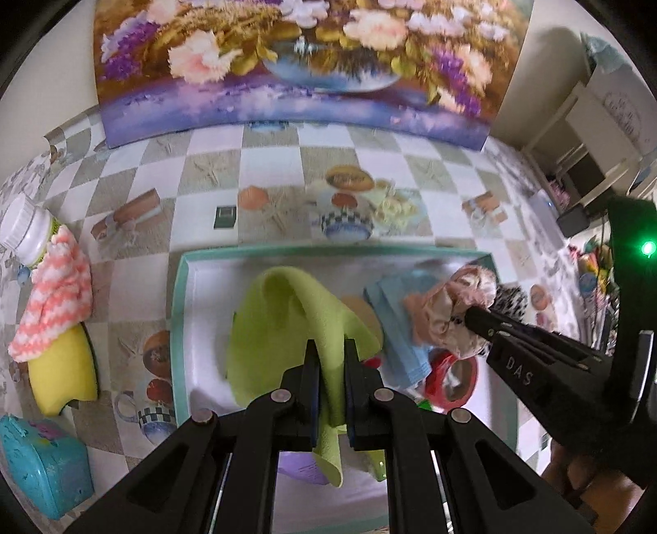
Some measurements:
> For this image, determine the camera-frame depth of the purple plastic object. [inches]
5.2
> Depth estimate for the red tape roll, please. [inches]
7.0
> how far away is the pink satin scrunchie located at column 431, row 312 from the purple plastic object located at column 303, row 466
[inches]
5.6
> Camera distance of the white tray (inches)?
7.5
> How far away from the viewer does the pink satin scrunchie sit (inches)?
6.9
